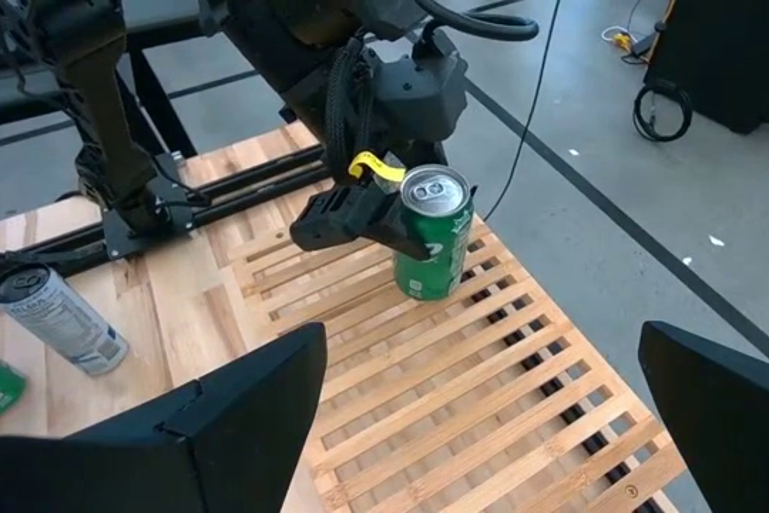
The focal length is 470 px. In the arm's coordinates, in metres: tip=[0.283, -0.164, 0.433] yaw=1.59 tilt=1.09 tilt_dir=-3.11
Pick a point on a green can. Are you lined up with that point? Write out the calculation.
Green can: at (430, 234)
Going straight down, the gripper lands: below the image
Gap right in the image ≈ -0.026 m
Gap up in the image ≈ 0.193 m
Image right, in the arm's axes = (cos(yaw), sin(yaw)) = (cos(1.59), sin(1.59)) = (-0.019, 1.000)
Image up, in the arm's axes = (-sin(yaw), cos(yaw)) = (-1.000, -0.019)
Move = gap right · image right + gap up · image up = -0.026 · (-0.019, 1.000) + 0.193 · (-1.000, -0.019) = (-0.193, -0.030) m
New position = tip + move = (0.283, -0.164) + (-0.193, -0.030) = (0.090, -0.194) m
Distance to move = √((-0.193)² + (-0.030)²) = 0.195 m
Lined up (within 0.02 m)? 0.195 ≥ 0.02, so no
